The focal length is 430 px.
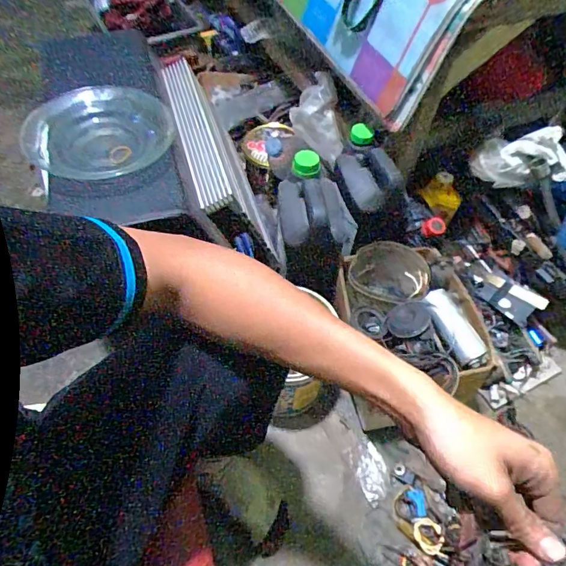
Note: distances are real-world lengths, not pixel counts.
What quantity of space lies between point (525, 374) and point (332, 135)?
2.152 ft

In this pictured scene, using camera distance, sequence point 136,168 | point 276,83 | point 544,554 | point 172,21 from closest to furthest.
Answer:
point 544,554 < point 136,168 < point 276,83 < point 172,21

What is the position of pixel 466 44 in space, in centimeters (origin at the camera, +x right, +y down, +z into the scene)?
(28.4, -36.8, 66.3)

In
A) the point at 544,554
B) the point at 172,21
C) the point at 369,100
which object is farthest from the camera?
the point at 172,21

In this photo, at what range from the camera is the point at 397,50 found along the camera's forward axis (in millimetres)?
748

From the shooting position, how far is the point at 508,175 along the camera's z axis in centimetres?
84.1

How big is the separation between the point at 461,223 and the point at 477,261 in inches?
3.57

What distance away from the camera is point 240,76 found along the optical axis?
136.3 cm

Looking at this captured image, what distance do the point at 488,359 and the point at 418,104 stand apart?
43.7 cm

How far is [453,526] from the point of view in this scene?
715 millimetres

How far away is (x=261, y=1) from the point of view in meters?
1.210

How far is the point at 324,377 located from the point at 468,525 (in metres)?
0.562

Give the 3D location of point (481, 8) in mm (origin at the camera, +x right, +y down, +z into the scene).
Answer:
(281, -389, 608)

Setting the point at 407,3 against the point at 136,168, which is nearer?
the point at 136,168

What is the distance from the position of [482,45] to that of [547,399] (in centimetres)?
67.4

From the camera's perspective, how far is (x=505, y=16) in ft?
2.084

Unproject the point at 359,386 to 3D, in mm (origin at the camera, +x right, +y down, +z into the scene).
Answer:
(59, 79, 330)

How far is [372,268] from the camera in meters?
0.793

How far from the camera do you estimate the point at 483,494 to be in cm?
28.0

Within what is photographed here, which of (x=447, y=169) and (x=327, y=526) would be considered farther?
(x=447, y=169)

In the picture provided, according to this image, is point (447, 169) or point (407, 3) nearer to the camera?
point (407, 3)

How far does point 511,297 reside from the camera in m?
0.883

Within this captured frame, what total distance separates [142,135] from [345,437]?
2.109 ft
